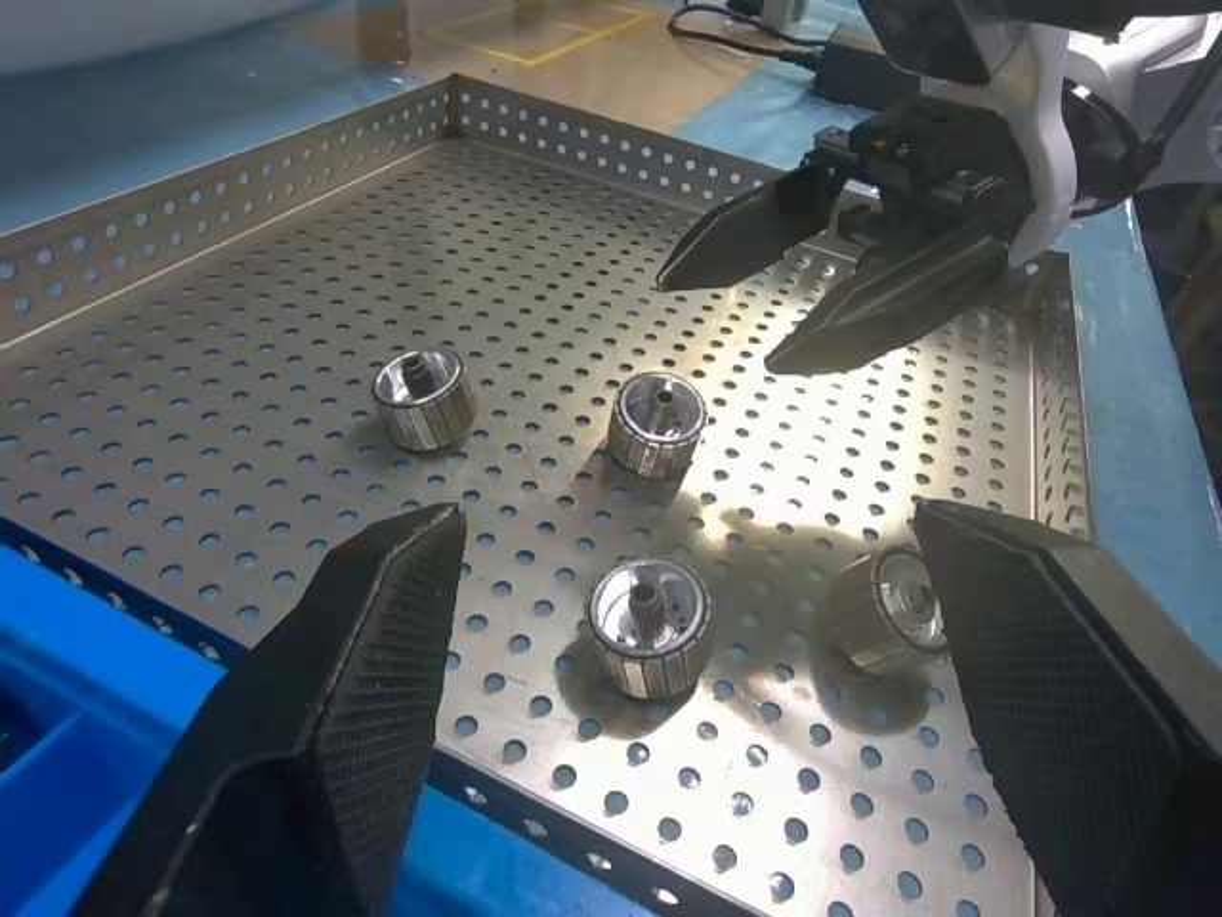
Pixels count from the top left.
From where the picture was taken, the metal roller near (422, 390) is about 27.0 cm away.
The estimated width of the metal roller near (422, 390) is 3.2 cm.
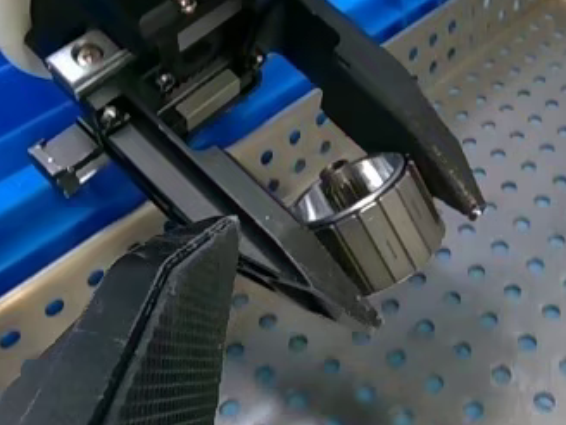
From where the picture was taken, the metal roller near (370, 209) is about 15.4 cm away.
